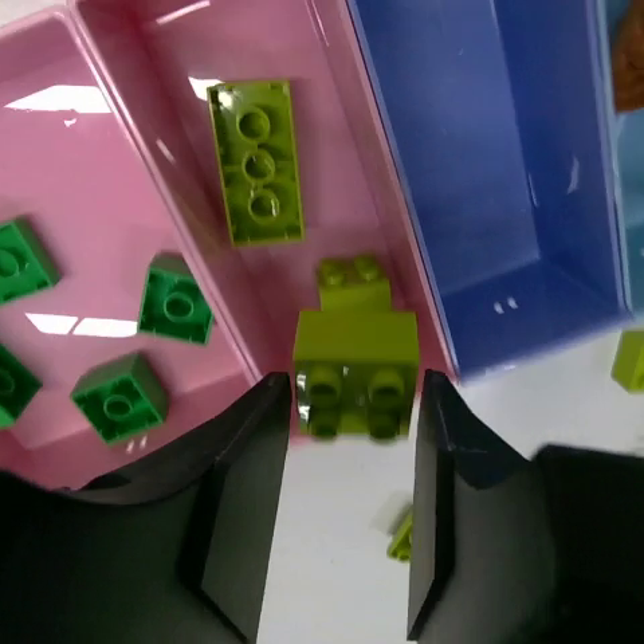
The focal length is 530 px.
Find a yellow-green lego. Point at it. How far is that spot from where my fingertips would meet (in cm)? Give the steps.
Where the fingertips would meet: at (332, 386), depth: about 14.9 cm
Yellow-green lego: at (356, 356), depth: about 14.1 cm
Ahead = object depth - fingertip depth = 14.1 - 14.9 = -0.8 cm
Right of the fingertips: about 0.7 cm
Down from the fingertips: about -0.9 cm
Straight-line distance = sqrt(ahead^2 + right^2 + down^2) = sqrt((-0.8)^2 + 0.7^2 + (-0.9)^2) = 1.4 cm
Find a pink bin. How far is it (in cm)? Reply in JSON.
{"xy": [66, 120], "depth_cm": 21.4}
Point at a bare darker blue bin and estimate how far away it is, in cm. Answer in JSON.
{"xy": [490, 86], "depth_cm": 23.3}
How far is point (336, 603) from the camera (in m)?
0.368
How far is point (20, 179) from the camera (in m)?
0.220
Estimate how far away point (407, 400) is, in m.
0.144
